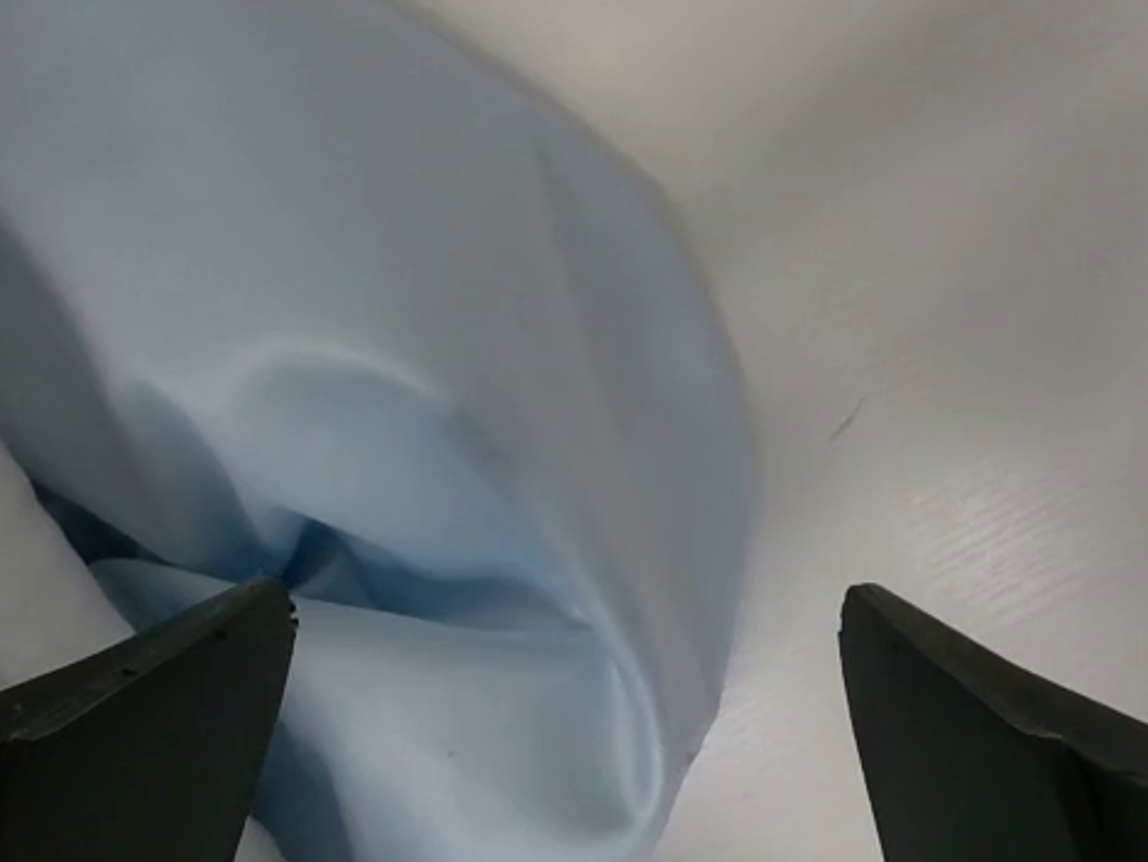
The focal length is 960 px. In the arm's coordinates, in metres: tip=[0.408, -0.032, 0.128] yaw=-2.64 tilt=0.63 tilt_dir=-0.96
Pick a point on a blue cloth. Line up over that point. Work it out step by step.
Blue cloth: pixel (309, 309)
Spot straight below the gripper: (608, 473)
Gap right in the picture ~ -0.066 m
Gap up in the picture ~ 0.041 m
Picture right, in the arm's axes = (cos(yaw), sin(yaw)) = (cos(-2.64), sin(-2.64)) = (-0.877, -0.481)
Picture up, in the arm's axes = (-sin(yaw), cos(yaw)) = (0.481, -0.877)
Move = gap right * picture right + gap up * picture up = -0.066 * (-0.877, -0.481) + 0.041 * (0.481, -0.877) = (0.078, -0.004) m
Target = tip + move = (0.408, -0.032) + (0.078, -0.004) = (0.486, -0.036) m
Distance to move = sqrt(0.078**2 + (-0.004)**2) = 0.078 m
Already lined up (within 0.02 m)? 0.078 >= 0.02, so no
